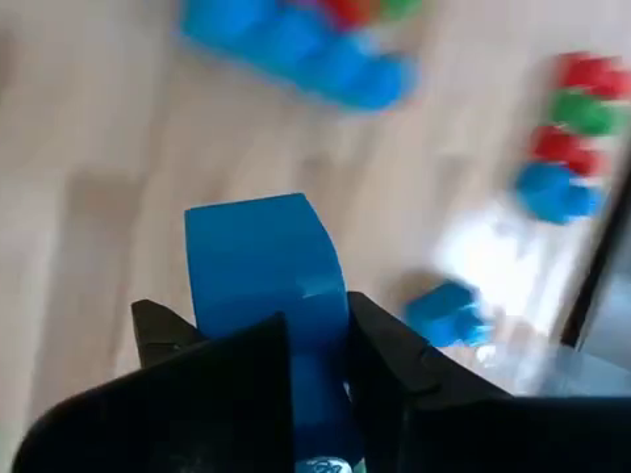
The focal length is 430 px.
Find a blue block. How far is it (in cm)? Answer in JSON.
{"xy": [443, 314], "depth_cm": 36.2}
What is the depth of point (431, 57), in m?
0.350
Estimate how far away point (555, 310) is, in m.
0.509
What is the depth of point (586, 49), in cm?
44.0
